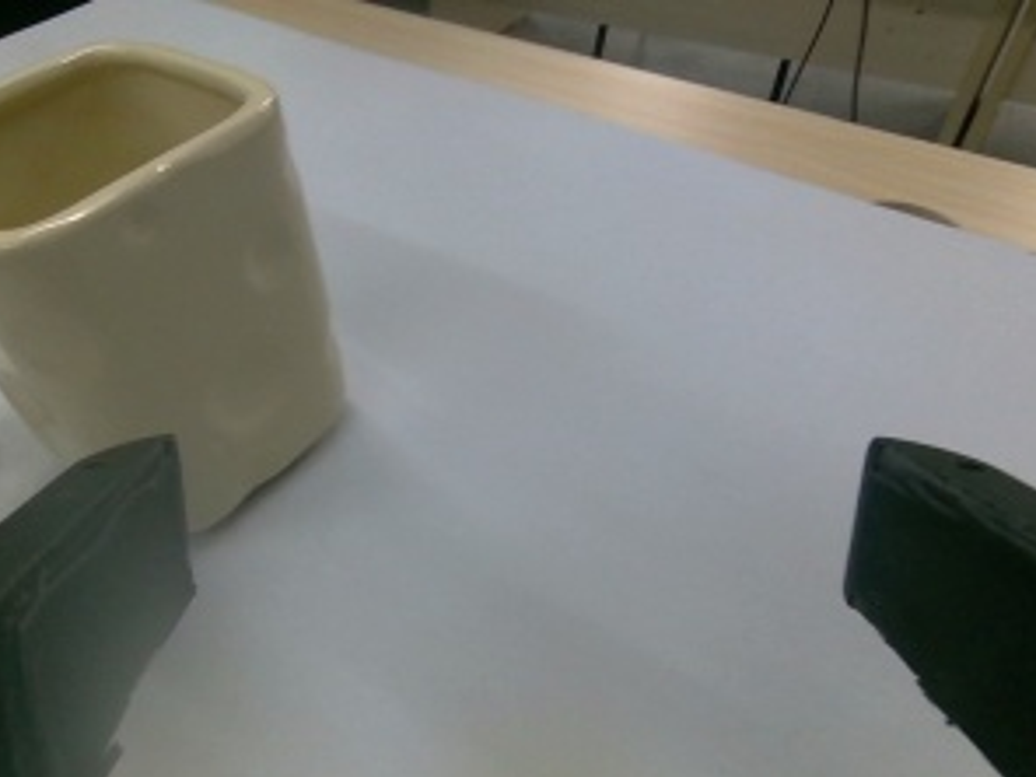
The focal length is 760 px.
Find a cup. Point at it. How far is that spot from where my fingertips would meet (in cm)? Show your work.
Where the fingertips would meet: pixel (507, 463), depth: about 11.2 cm
Cup: pixel (124, 302), depth: about 16.0 cm
Forward = object depth - fingertip depth = 16.0 - 11.2 = 4.8 cm
Right of the fingertips: about -7.7 cm
Down from the fingertips: about -3.1 cm
Total distance = sqrt(forward^2 + right^2 + down^2) = sqrt(4.8^2 + (-7.7)^2 + (-3.1)^2) = 9.6 cm
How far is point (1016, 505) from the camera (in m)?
0.074
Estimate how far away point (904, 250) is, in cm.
28.7
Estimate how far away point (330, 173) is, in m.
0.356
